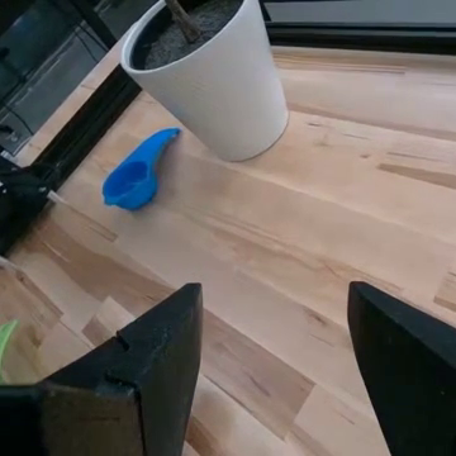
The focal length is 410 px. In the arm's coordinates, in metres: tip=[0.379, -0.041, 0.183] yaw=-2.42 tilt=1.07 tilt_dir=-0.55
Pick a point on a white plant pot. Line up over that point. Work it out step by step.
White plant pot: pixel (217, 88)
Where the gripper would land: (408, 428)
Offset right in the image ≈ -0.078 m
Offset up in the image ≈ 0.250 m
Image right, in the arm's axes = (cos(yaw), sin(yaw)) = (cos(-2.42), sin(-2.42)) = (-0.751, -0.661)
Image up, in the arm's axes = (-sin(yaw), cos(yaw)) = (0.661, -0.751)
Move = offset right * image right + offset up * image up = -0.078 * (-0.751, -0.661) + 0.250 * (0.661, -0.751) = (0.224, -0.136) m
New position = tip + move = (0.379, -0.041) + (0.224, -0.136) = (0.603, -0.177) m
Distance to move = sqrt(0.224^2 + (-0.136)^2) = 0.262 m
Already lined up (within 0.02 m)? 0.262 >= 0.02, so no
